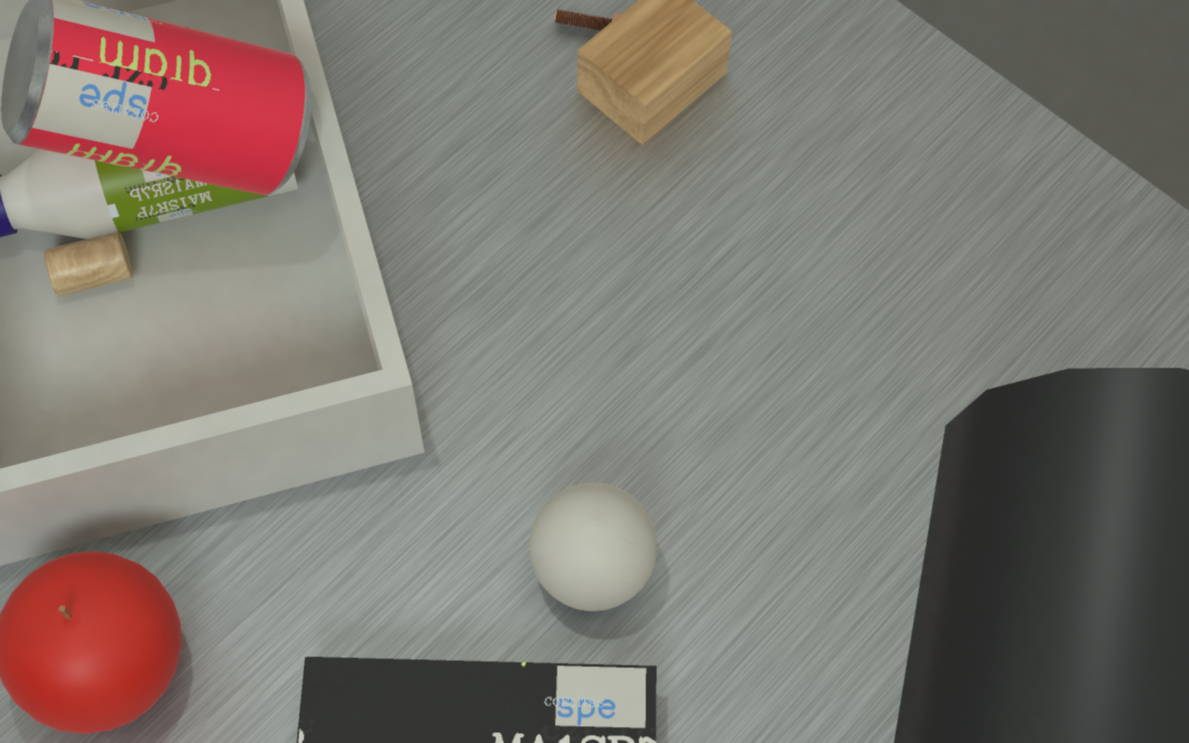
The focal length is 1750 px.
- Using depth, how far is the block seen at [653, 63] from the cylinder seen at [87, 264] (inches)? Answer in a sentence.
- They're about 11.6 inches apart.
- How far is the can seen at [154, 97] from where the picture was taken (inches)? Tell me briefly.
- Looks like 29.4 inches.
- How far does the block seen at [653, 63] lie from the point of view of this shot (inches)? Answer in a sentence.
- Its depth is about 34.7 inches.
